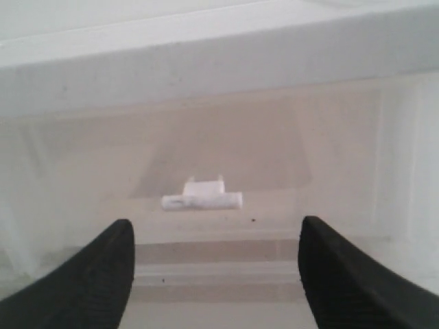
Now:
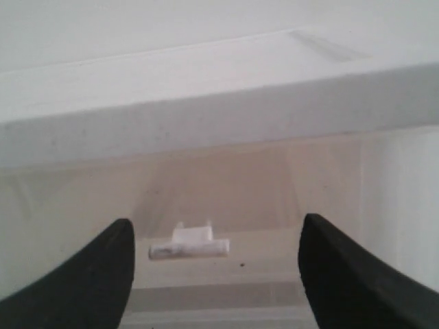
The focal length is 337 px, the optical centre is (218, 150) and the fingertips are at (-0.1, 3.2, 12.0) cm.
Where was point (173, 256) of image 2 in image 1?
[184, 207]
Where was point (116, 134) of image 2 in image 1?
[128, 80]
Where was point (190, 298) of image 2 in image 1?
[200, 252]
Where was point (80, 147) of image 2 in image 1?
[91, 94]
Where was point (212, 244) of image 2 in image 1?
[224, 197]
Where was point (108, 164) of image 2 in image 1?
[119, 112]
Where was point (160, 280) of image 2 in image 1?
[171, 235]
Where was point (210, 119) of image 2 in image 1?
[225, 64]
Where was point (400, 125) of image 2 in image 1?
[422, 68]
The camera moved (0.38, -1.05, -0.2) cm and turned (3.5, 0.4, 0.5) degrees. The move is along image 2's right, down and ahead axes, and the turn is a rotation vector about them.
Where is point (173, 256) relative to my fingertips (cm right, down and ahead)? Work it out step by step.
Same point in image 1: (184, 207)
Lens distortion: small
With the camera's turn undone = (184, 207) rotated by (-3.5, -0.4, -0.5) degrees = (182, 229)
Disparity in y = 229 - 256 = -27 px
Pixels from centre = 229 - 150 = 79 px
Depth = (focal length * move down - pixels from centre * move ahead) / disparity = (337 * (-1.05) - 79 * (-0.2)) / (-27) = (-353.85 - (-15.8)) / (-27) = -338.05 / (-27) = 12.5 cm
Right of the camera = (x - centre x) * depth / focal length = (173 - 218) * 12.5 / 337 = -1.7 cm
Down from the camera = (y - centre y) * depth / focal length = (256 - 150) * 12.5 / 337 = 3.9 cm
Offset = (right, down, depth) - fingertips = (-1.7, 3.9, 12.5) - (-0.1, 3.2, 12.0) = (-1.6, 0.7, 0.5) cm
Is that point where the fingertips would close? yes
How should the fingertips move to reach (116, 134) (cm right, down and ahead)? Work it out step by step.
Same point in image 1: (128, 80)
Lens distortion: small
With the camera's turn undone = (128, 80) rotated by (-3.5, -0.4, -0.5) degrees = (126, 102)
Disparity in y = 102 - 134 = -32 px
Pixels from centre = 102 - 150 = -48 px
Depth = (focal length * move down - pixels from centre * move ahead) / disparity = (337 * (-1.05) - (-48) * (-0.2)) / (-32) = (-353.85 - 9.6) / (-32) = -363.45 / (-32) = 11.4 cm
Right of the camera = (x - centre x) * depth / focal length = (116 - 218) * 11.4 / 337 = -3.5 cm
Down from the camera = (y - centre y) * depth / focal length = (134 - 150) * 11.4 / 337 = -0.5 cm
Offset = (right, down, depth) - fingertips = (-3.5, -0.5, 11.4) - (-0.1, 3.2, 12.0) = (-3.4, -3.7, -0.6) cm
Is that point where the fingertips would close? no
